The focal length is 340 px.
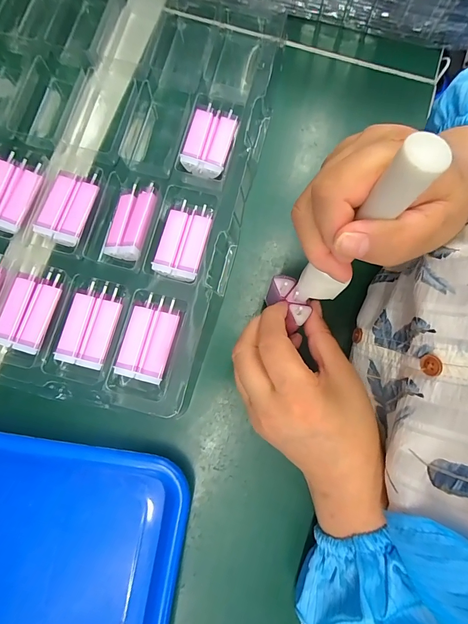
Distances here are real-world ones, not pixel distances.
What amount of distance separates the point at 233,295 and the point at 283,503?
0.583 ft

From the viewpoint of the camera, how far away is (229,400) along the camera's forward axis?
0.289m

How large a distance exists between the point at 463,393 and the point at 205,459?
193 millimetres

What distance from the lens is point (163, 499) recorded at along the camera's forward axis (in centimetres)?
26.8

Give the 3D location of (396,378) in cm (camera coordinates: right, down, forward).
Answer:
(10.8, 4.4, 22.6)

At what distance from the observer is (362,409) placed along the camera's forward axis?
22.1 cm

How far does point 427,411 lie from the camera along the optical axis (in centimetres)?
19.1

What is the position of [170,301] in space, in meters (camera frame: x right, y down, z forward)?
(-0.053, -0.009, 0.282)

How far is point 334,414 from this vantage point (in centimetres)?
20.4

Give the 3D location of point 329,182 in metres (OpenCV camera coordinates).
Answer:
(0.044, -0.060, 0.156)

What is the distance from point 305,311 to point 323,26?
0.338 metres

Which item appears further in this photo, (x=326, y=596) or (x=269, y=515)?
(x=269, y=515)

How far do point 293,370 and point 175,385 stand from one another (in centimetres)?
10.8

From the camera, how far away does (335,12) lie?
1.159 feet

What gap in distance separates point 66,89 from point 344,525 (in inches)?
18.41

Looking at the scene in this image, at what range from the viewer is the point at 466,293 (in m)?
0.188

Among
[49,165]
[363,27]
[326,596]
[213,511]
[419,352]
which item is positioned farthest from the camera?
[363,27]

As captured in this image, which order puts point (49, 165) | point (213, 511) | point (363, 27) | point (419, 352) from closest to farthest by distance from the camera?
point (419, 352) < point (213, 511) < point (49, 165) < point (363, 27)

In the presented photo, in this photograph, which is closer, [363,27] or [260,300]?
[260,300]

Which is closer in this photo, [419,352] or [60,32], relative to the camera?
[419,352]

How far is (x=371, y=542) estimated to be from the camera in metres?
0.215

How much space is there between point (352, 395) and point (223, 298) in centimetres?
13.7

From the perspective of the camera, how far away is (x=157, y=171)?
0.324m
